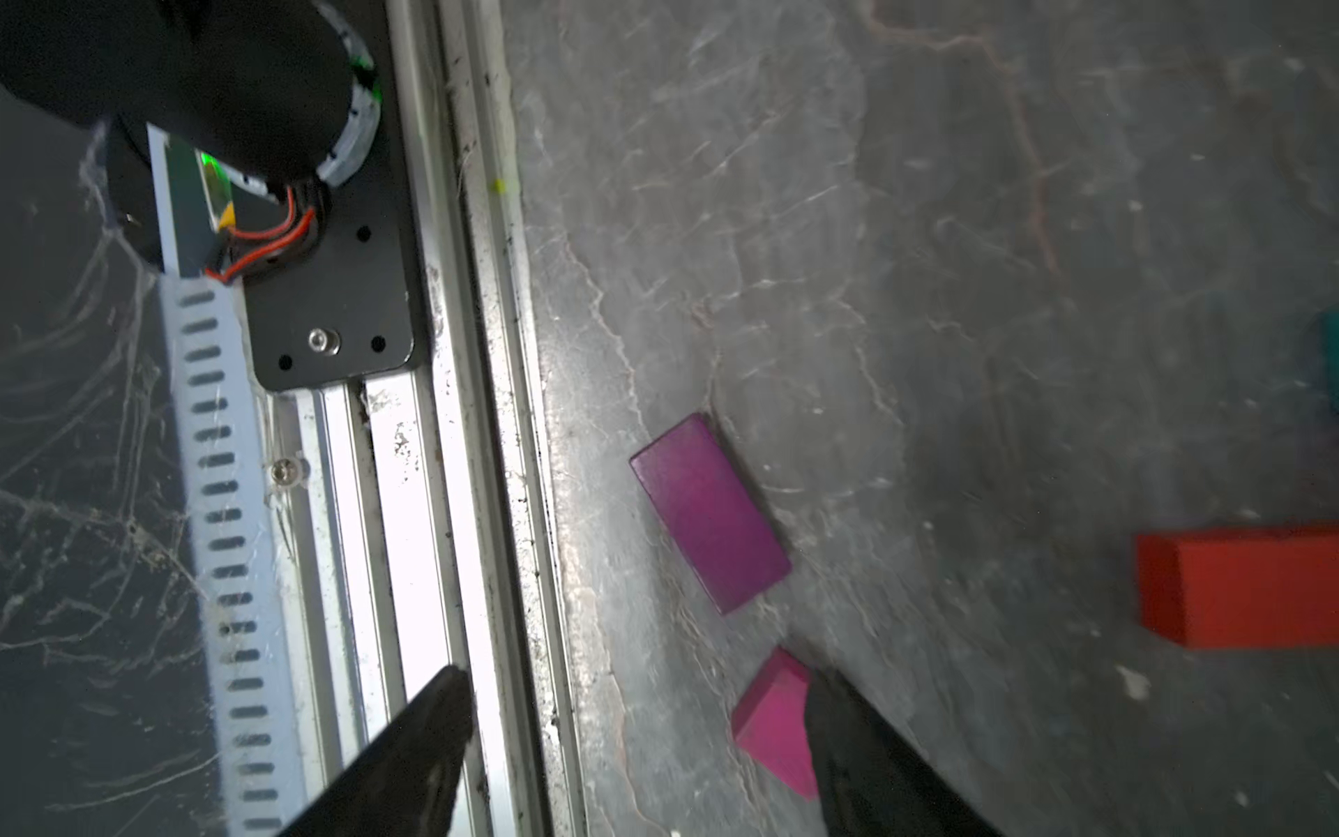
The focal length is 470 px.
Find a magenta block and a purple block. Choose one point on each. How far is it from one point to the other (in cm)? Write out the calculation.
Magenta block: at (769, 713), depth ≈ 15.6 cm
Purple block: at (718, 527), depth ≈ 15.9 cm
Difference across the image ≈ 5.9 cm
Depth difference = 15.9 - 15.6 = 0.3 cm
Straight-line distance = sqrt(difference across the image^2 + depth difference^2) = sqrt(5.9^2 + 0.3^2) = 5.9 cm
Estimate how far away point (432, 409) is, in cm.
18.9
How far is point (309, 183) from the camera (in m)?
0.175
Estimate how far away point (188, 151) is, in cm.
16.5
